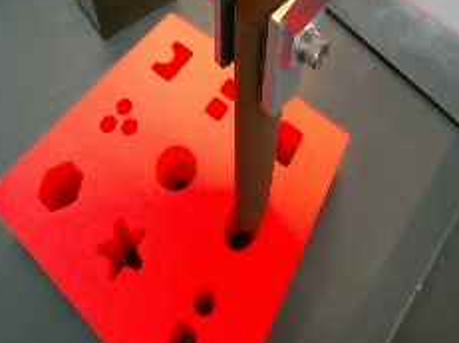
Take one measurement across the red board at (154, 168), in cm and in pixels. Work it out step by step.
True size ≈ 22.6 cm
Edge pixels: (83, 98), (282, 296)
Apparent size = sqrt((282 - 83)^2 + (296 - 98)^2) = 281 px
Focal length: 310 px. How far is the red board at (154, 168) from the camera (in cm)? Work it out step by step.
Distance = focal length * true size / apparent size = 310 * 22.6 / 281 = 24.9 cm
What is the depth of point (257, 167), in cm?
18.3
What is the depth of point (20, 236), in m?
0.24
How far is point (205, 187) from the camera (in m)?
0.27
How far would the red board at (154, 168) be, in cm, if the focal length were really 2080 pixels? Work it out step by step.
Distance = focal length * true size / apparent size = 2080 * 22.6 / 281 = 167.3 cm
